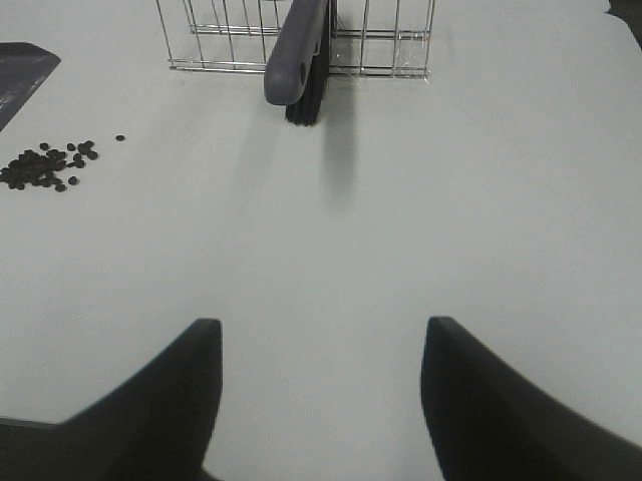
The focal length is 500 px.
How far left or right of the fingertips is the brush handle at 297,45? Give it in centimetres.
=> 1.1 centimetres to the left
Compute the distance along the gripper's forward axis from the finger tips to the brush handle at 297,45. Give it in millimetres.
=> about 284 millimetres
